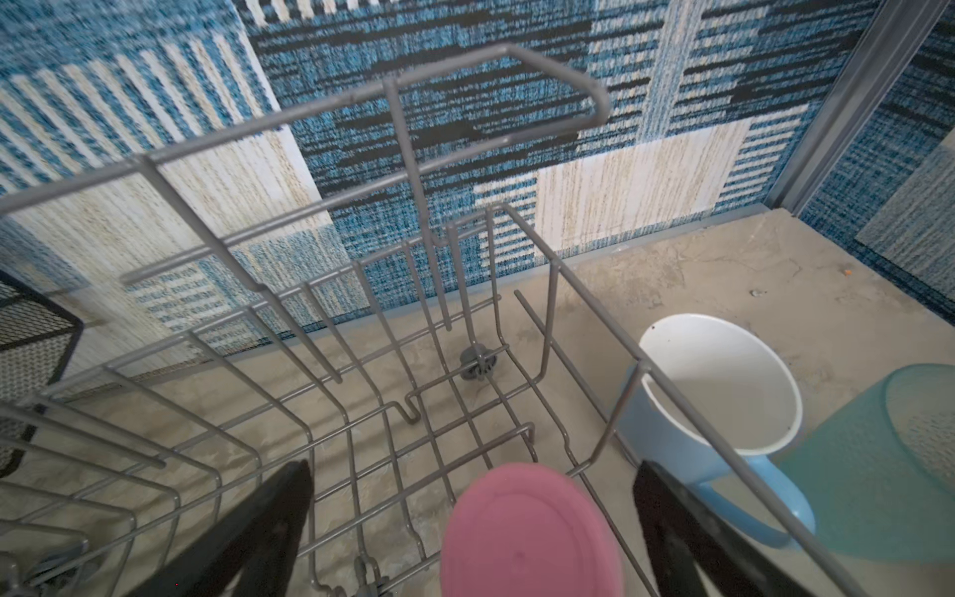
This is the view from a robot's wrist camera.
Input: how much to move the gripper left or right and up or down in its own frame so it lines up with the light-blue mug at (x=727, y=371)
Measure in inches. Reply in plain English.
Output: Aligning the claw with the light-blue mug at (x=727, y=371) in the end effector's frame takes 6.8 inches to the right and 2.2 inches down.
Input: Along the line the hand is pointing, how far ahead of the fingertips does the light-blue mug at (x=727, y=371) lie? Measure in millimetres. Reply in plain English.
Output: Moving straight along its axis, the tool tip reaches the level of the light-blue mug at (x=727, y=371) after 115 millimetres.
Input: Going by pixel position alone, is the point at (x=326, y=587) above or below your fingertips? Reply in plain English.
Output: The point at (x=326, y=587) appears below the fingertips in the image.
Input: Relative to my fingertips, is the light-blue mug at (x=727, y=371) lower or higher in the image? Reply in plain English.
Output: The light-blue mug at (x=727, y=371) is higher in the image.
